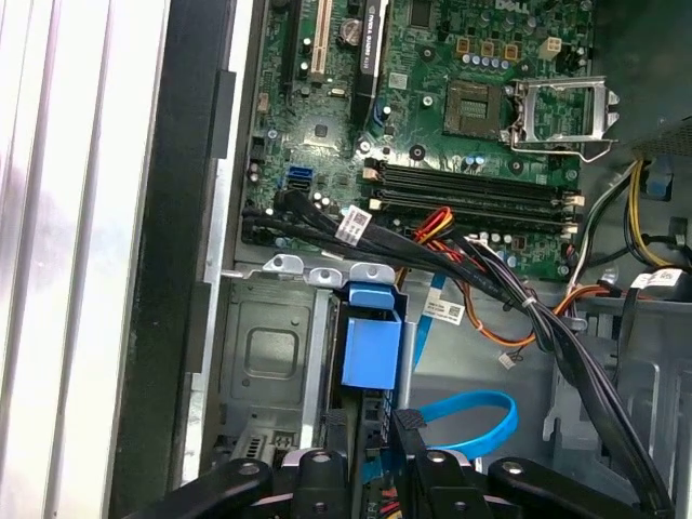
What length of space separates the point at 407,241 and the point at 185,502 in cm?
17.1

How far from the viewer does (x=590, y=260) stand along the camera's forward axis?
0.329m

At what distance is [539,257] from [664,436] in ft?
0.446

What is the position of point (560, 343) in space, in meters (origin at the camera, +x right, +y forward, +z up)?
(0.124, 0.244, -0.045)

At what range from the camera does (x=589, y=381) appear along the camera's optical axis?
0.218 metres

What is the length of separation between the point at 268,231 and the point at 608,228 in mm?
259

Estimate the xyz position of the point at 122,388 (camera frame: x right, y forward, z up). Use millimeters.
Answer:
(-74, 143, -42)

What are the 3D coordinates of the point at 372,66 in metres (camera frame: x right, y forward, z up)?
(0.016, 0.241, 0.112)

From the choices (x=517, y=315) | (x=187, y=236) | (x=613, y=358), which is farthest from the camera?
(x=517, y=315)

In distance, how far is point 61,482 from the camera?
30.7 centimetres

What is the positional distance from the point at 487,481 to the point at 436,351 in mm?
219

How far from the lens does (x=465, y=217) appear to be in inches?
11.77

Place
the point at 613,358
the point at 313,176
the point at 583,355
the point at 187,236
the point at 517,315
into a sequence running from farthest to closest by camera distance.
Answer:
the point at 517,315 > the point at 313,176 > the point at 613,358 > the point at 583,355 > the point at 187,236

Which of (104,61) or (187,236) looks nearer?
(187,236)

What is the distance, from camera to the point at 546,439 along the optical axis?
0.886 ft

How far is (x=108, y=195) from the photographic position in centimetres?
31.4

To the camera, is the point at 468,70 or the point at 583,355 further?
the point at 468,70

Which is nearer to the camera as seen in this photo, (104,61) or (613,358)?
(613,358)

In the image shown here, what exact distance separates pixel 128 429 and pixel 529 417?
0.294 metres

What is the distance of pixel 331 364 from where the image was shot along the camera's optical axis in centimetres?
16.9

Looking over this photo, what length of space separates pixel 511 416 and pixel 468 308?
4.62 inches

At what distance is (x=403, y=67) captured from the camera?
314 mm

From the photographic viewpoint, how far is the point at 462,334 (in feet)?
1.072
